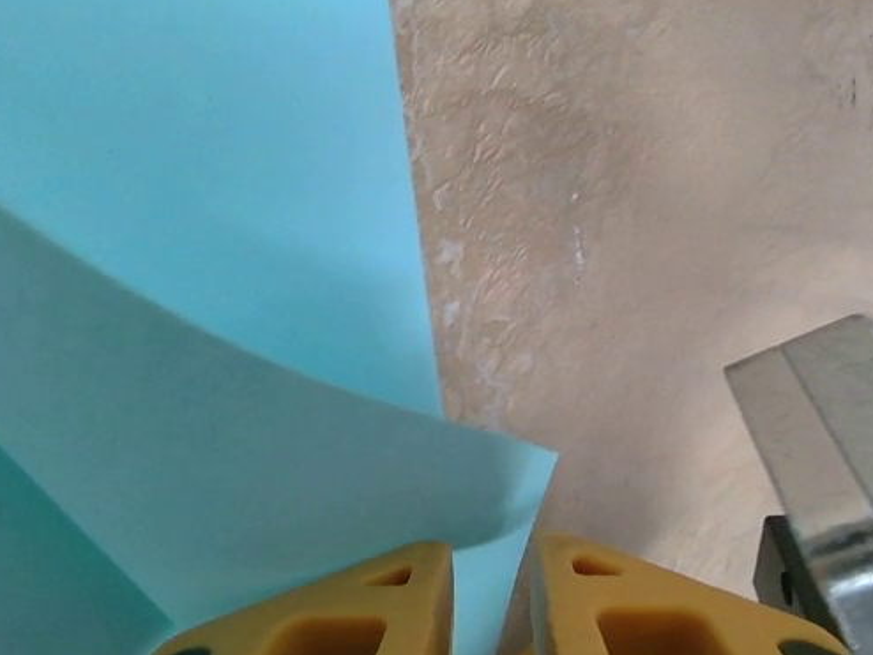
How far apart are the fingertips and the light-blue paper sheet at (182,422)? 4.5 centimetres
